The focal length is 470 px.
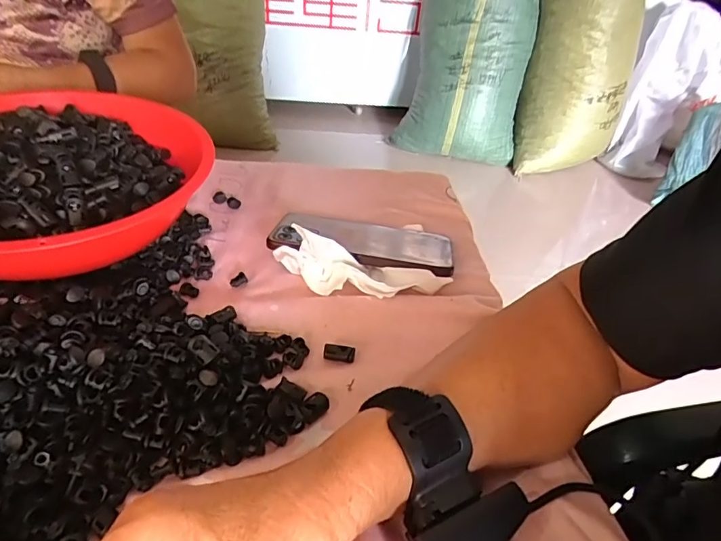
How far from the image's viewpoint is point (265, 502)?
0.631 ft

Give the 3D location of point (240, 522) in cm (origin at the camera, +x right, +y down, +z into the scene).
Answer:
(-4.7, 9.8, 18.5)

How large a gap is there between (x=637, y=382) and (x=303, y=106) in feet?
5.769

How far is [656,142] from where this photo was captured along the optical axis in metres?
1.751

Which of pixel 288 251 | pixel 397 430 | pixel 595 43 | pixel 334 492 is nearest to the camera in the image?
pixel 334 492

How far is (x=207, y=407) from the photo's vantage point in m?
0.287

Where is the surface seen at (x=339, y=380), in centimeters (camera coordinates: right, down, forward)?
(-1.4, 7.6, 32.6)

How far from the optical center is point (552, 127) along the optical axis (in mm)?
1569

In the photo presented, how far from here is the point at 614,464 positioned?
332 mm

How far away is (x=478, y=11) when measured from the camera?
4.999 feet

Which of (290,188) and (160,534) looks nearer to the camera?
(160,534)

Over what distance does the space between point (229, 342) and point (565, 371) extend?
0.214 metres

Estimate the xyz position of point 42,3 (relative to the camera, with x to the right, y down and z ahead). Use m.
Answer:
(-0.383, -0.322, 0.570)

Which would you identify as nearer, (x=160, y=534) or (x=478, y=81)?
(x=160, y=534)

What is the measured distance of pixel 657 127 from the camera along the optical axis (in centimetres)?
171.9

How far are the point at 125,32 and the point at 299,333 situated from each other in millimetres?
539

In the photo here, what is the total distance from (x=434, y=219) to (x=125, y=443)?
1.117 ft

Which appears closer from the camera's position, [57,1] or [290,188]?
[290,188]

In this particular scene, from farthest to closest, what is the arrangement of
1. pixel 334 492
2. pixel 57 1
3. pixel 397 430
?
pixel 57 1 → pixel 397 430 → pixel 334 492

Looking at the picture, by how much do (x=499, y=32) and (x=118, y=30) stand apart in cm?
123.9

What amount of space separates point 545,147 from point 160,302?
5.060 ft

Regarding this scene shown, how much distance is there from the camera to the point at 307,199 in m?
0.505

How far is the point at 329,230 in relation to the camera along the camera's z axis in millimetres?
435
